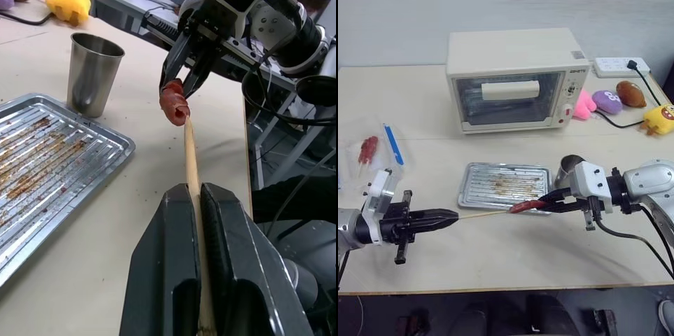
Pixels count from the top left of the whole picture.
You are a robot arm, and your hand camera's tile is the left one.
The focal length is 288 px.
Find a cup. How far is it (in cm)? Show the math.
Pixel: (93, 72)
Edges: (70, 68), (112, 84)
Apparent size = sqrt((112 - 70)**2 + (84 - 68)**2) = 45 px
True size ~ 5.1 cm
Depth = focal length * true size / apparent size = 288 * 5.1 / 45 = 32.6 cm
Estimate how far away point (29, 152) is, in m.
0.273
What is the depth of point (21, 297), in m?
0.178
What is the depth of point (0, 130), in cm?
28.2
